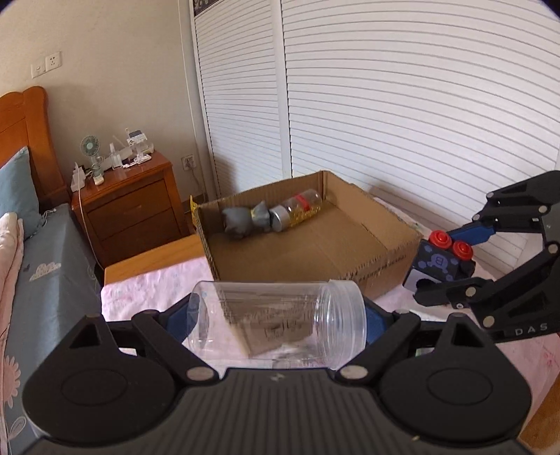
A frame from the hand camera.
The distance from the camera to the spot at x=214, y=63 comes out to 40.1 inches.
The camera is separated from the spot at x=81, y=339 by 2.7 inches.
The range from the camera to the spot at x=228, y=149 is 50.5 inches.
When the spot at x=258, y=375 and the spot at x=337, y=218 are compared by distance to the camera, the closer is the spot at x=258, y=375.
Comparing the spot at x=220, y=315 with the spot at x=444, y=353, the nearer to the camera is the spot at x=444, y=353.
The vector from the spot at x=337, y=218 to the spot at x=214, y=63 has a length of 41.4 inches.
